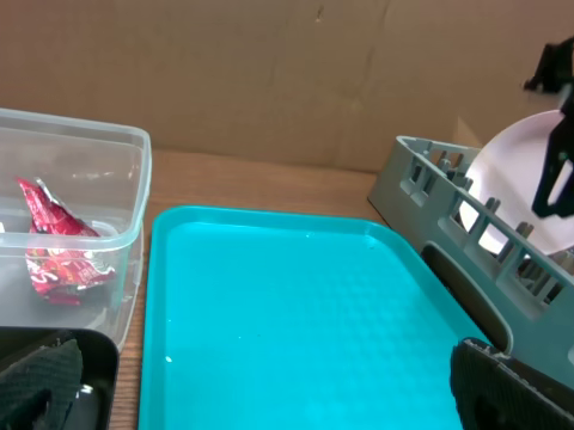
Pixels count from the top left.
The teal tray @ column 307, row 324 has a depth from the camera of 13.4 inches.
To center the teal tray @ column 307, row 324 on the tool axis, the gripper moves 1.4 inches right and 6.4 inches down.
